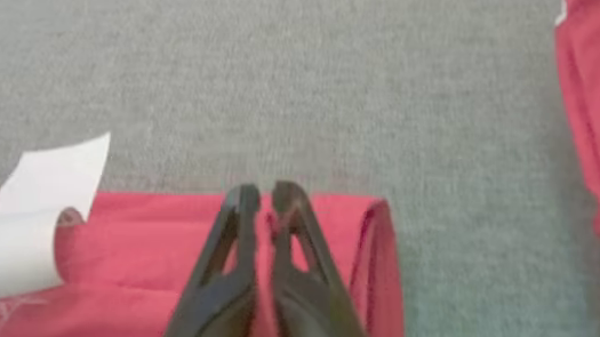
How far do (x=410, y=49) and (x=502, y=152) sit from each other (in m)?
0.053

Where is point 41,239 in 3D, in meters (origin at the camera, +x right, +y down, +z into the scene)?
(-0.058, 0.016, 0.123)

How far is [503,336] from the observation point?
0.493ft

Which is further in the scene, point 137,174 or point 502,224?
point 137,174

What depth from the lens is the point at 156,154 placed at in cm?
19.5

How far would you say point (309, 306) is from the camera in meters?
0.075

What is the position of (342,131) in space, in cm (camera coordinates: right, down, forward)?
(1.4, -1.2, 19.0)

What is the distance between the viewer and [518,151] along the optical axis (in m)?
0.177

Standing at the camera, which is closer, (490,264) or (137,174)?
(490,264)

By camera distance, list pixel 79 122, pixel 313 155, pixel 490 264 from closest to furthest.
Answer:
pixel 490 264, pixel 313 155, pixel 79 122

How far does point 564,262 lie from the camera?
6.22 inches

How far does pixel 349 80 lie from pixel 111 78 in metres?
0.095

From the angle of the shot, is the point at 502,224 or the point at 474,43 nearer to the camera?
the point at 502,224

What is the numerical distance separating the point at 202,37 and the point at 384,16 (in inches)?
2.88

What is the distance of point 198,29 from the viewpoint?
23.2 cm

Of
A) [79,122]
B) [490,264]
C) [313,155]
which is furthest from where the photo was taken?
[79,122]

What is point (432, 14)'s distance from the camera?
0.217 m

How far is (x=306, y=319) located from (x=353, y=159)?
11.3 centimetres

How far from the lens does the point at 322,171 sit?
18.2 cm

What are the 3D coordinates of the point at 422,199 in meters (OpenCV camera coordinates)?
(0.036, 0.009, 0.173)

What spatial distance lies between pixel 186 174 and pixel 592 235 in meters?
0.123

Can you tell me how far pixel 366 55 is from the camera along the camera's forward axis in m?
0.209

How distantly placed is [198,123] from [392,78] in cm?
7.1
